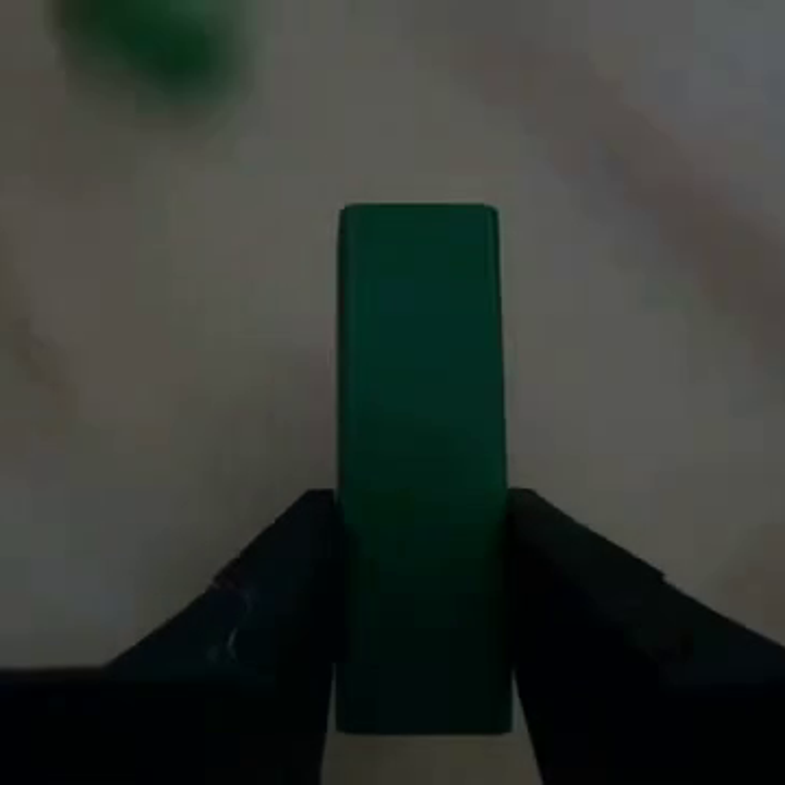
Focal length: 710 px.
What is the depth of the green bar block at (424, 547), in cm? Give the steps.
Actual size ≈ 6.8 cm
Edge pixels: (424, 206), (424, 733)
Apparent size = 733 - 206 = 527 px
Distance from the camera = focal length * actual size / apparent size = 710 * 6.8 / 527 = 9.2 cm
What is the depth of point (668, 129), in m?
0.172
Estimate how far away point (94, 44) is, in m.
0.160
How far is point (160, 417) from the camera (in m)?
0.138
